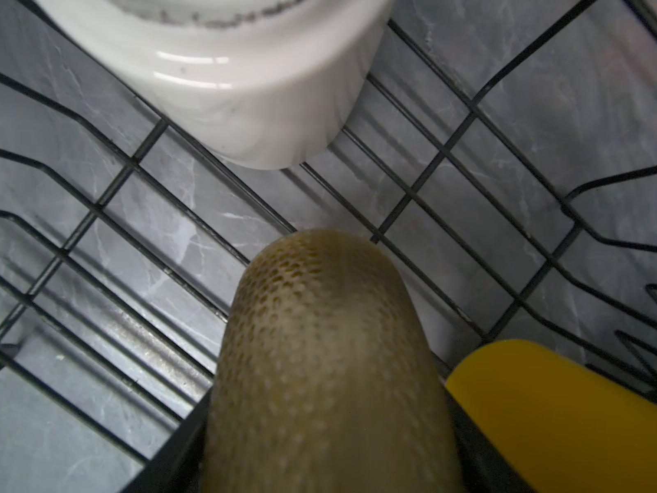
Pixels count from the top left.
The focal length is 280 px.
Give me the depth of the spot at (405,82). 15.2 cm.
Which is nearer to us in this shot, the spot at (590,109) or the spot at (22,262)? The spot at (22,262).
For this image, determine the depth of the spot at (67,342). 14.3 cm.
